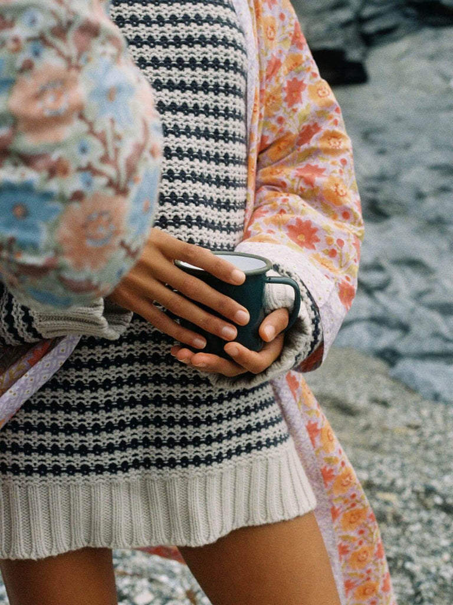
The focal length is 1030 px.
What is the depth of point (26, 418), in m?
0.93
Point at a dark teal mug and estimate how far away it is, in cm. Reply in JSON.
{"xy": [242, 296], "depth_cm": 86.6}
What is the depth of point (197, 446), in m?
0.94
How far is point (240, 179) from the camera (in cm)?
99.9
